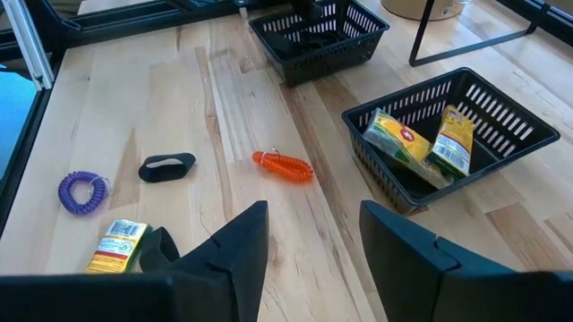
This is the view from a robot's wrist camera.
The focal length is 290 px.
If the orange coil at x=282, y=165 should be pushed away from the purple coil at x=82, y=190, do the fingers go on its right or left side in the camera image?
Left
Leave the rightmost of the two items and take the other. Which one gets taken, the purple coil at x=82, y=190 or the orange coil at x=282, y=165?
The purple coil
